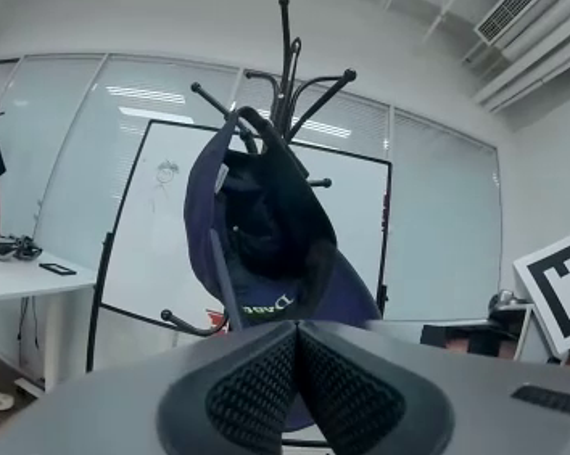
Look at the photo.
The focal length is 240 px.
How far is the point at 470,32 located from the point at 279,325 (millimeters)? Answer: 3240 mm
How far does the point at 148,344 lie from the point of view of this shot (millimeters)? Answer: 1228 mm
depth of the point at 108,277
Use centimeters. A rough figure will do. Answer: 92 cm
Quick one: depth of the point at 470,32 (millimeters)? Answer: 1660 mm
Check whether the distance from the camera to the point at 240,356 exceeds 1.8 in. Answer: Yes
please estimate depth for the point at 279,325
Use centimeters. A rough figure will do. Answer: 10 cm
